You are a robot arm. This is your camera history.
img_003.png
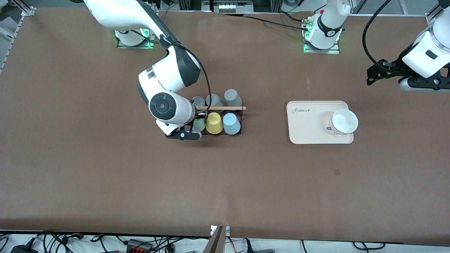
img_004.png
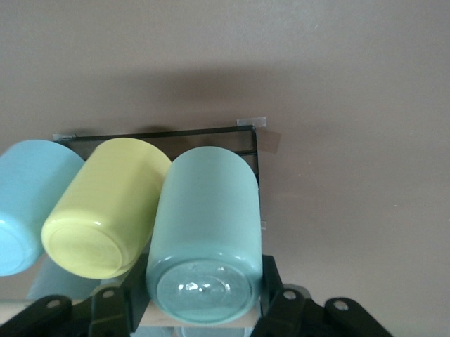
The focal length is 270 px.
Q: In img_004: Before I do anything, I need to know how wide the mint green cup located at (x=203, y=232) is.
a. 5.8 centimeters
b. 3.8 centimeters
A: a. 5.8 centimeters
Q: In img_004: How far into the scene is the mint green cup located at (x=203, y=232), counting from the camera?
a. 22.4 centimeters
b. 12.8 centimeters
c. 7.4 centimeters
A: b. 12.8 centimeters
